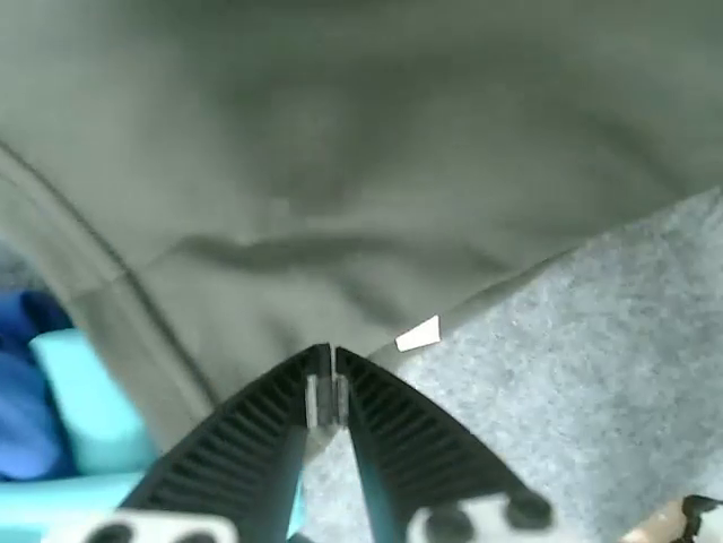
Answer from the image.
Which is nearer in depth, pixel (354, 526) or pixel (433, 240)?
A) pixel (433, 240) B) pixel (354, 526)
A
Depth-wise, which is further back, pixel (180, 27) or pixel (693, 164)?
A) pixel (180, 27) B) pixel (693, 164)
B
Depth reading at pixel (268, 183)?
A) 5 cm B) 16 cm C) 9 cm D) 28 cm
B
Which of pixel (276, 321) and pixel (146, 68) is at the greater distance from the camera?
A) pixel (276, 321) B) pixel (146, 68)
A
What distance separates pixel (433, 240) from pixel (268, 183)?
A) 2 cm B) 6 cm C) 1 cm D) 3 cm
B
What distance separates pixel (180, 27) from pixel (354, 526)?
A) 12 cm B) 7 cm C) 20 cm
C
